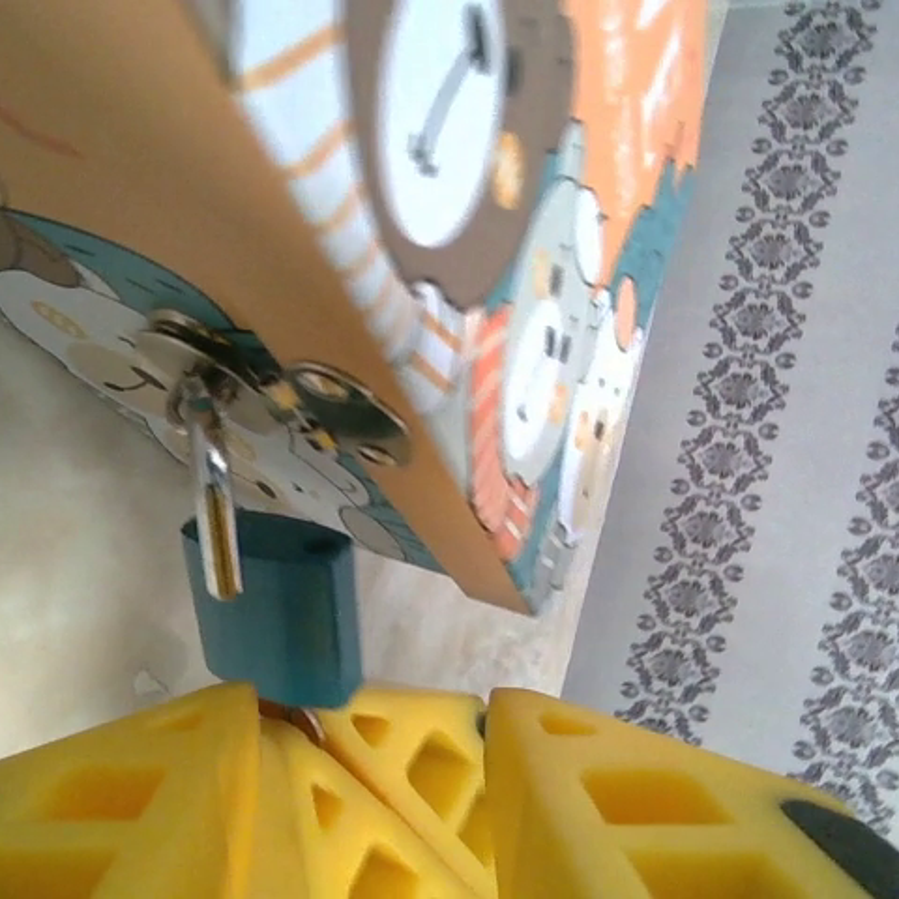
> Operator question: is the tiny teal padlock located at x=270, y=620 to the gripper's left in this view? Answer yes or no.
yes
> Along the gripper's pointing direction, how far is the fingertip plane from the tiny teal padlock located at x=270, y=620? A rough figure will do.
about 1 centimeter
